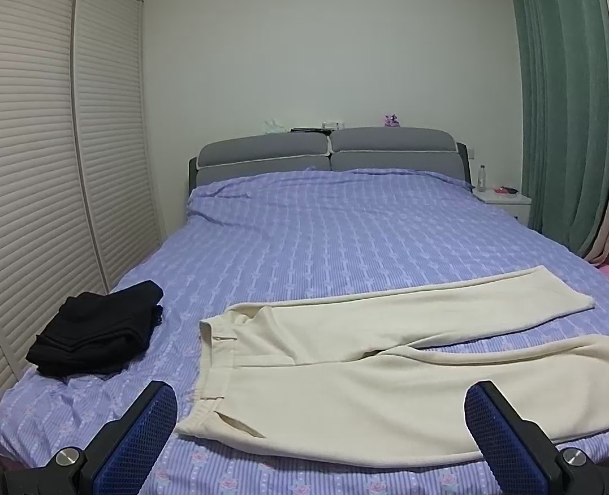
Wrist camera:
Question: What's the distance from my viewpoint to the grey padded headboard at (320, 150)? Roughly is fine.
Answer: 2.3 meters

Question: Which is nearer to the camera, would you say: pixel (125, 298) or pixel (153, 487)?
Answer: pixel (153, 487)

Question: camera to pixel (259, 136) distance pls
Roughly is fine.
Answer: 2.4 meters

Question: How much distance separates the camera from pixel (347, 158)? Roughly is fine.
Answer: 2.2 meters

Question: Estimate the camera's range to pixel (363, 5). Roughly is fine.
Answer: 2.2 meters

